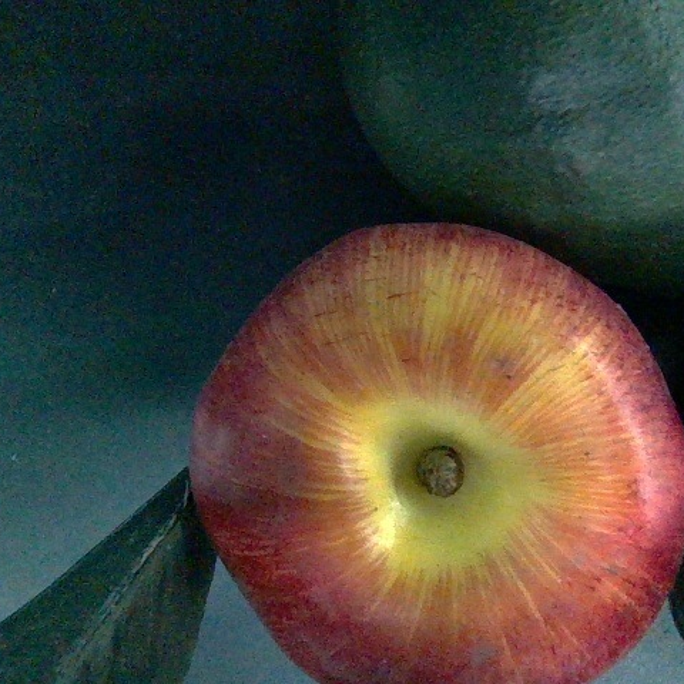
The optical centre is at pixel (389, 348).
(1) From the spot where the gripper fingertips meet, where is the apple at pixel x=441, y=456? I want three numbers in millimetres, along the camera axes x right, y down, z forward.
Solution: (-1, -9, -29)
